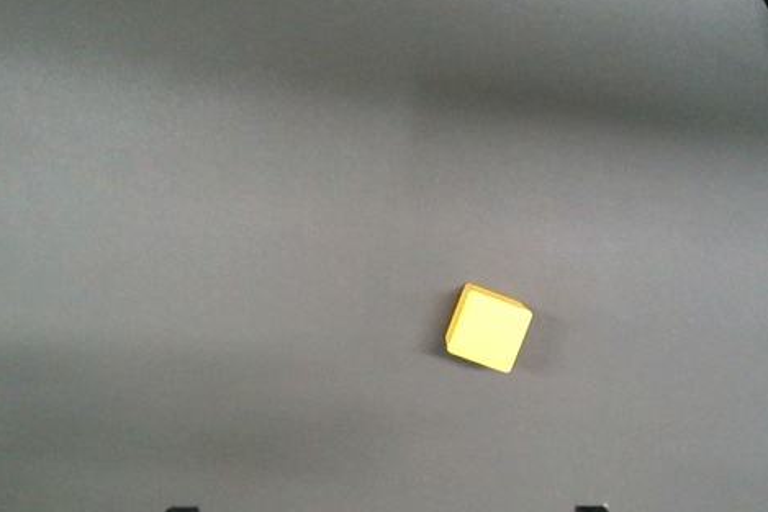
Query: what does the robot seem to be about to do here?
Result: probably pick something up
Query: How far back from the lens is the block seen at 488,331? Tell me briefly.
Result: Looks like 466 mm.
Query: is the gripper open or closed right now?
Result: looks open
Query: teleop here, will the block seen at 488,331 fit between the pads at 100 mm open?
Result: Yep
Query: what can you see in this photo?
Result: a yellow block on a plain grey surface, with two dark gripper tips just showing at the bottom edge.
